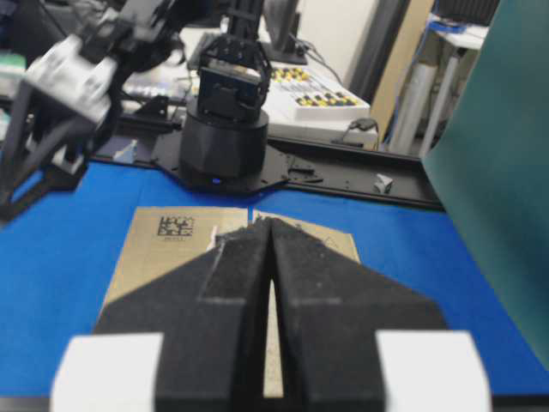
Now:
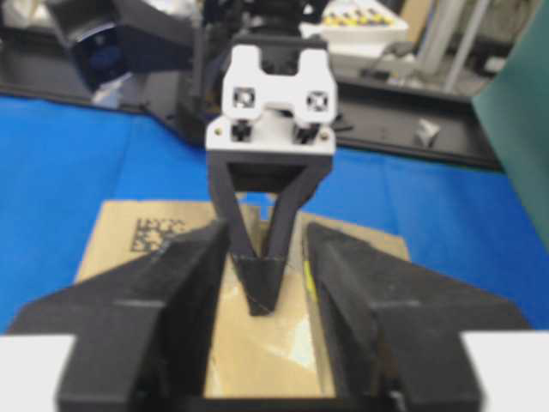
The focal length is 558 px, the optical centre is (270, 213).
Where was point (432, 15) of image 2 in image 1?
[400, 103]
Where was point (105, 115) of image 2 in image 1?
[123, 168]
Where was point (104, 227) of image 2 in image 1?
[138, 222]
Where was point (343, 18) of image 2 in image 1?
[315, 100]
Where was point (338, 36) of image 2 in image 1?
[310, 113]
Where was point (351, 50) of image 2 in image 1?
[322, 125]
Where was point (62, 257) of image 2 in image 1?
[95, 263]
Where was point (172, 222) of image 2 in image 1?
[186, 219]
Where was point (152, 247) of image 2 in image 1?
[173, 233]
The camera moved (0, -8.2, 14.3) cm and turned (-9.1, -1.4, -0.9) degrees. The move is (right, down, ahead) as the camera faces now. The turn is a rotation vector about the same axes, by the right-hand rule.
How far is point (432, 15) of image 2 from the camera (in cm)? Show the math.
Same point in image 1: (400, 103)
Lens distortion: small
Without the rotation = (400, 103) rotated by (9.1, 1.4, 0.9) degrees = (423, 8)
Shift in x = 423 - 432 = -9 px, too small to triangulate
Depth by eye ≈ 270.5 cm
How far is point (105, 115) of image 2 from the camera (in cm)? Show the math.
Same point in image 1: (123, 168)
Lens distortion: small
Without the rotation = (123, 168) rotated by (9.1, 1.4, 0.9) degrees = (135, 75)
Shift in y = 75 - 115 = -40 px
Pixels from centre = 75 - 213 = -138 px
Depth = (focal length * move down - pixels from centre * move ahead) / shift = (558 * (-8.2) - (-138) * 14.3) / (-40) = (-4575.6 - (-1973.4)) / (-40) = -2602.2 / (-40) = 65.1 cm
